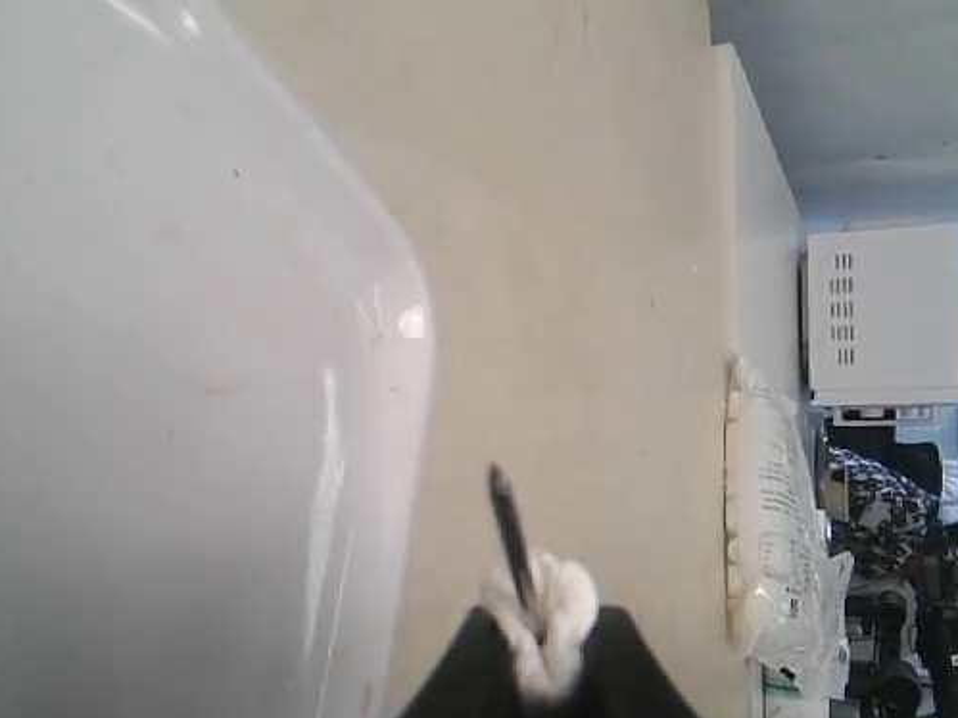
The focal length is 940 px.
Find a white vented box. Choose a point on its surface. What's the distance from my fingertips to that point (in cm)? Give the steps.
Where the fingertips would meet: at (553, 669), depth ≈ 12.0 cm
White vented box: at (882, 292), depth ≈ 154.9 cm
Ahead = object depth - fingertip depth = 154.9 - 12.0 = 142.9 cm
Right of the fingertips ≈ 55.6 cm
Down from the fingertips ≈ -23.4 cm
Total distance = √(ahead² + right² + down²) = √(142.9² + 55.6² + (-23.4)²) = 155.1 cm
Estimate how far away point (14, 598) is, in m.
0.154
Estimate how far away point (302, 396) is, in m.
0.232
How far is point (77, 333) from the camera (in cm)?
16.9
